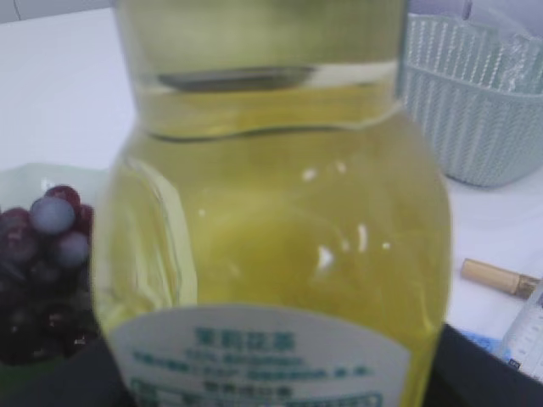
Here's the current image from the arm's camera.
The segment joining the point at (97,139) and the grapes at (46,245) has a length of 244 mm.
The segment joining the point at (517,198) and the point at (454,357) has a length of 313 mm.
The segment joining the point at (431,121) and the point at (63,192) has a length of 276 mm.
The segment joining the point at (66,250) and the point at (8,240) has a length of 24 mm.
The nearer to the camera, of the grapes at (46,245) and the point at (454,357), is the point at (454,357).
